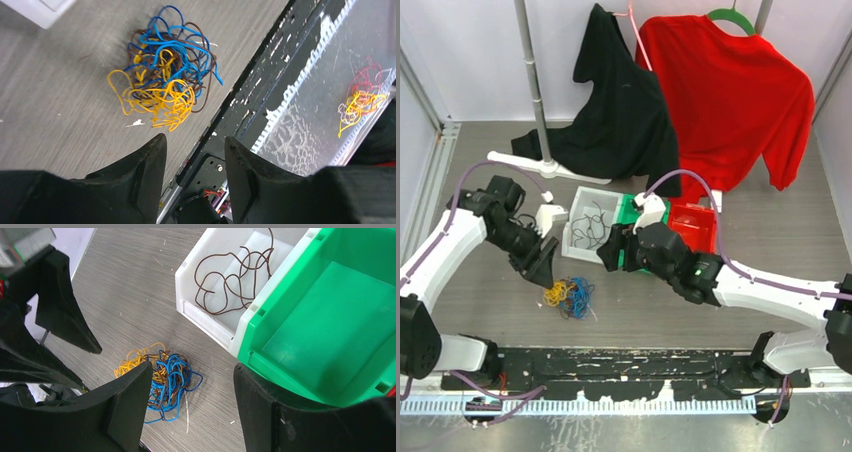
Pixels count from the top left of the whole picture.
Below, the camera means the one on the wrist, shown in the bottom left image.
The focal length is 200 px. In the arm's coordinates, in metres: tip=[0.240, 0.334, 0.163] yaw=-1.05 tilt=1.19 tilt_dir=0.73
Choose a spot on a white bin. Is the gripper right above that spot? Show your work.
White bin: pixel (205, 321)
Spot straight below the gripper: (241, 380)
Offset right in the image ≈ -0.034 m
Offset up in the image ≈ 0.078 m
Image right, in the arm's axes = (cos(yaw), sin(yaw)) = (cos(-1.05), sin(-1.05)) = (0.498, -0.867)
Image up, in the arm's axes = (-sin(yaw), cos(yaw)) = (0.867, 0.498)
Move = offset right * image right + offset up * image up = -0.034 * (0.498, -0.867) + 0.078 * (0.867, 0.498) = (0.051, 0.068) m
Goal = tip + move = (0.240, 0.334) + (0.051, 0.068) = (0.291, 0.402) m
Length of the move = sqrt(0.051^2 + 0.068^2) = 0.085 m
Lined up (within 0.02 m)? 0.085 >= 0.02, so no
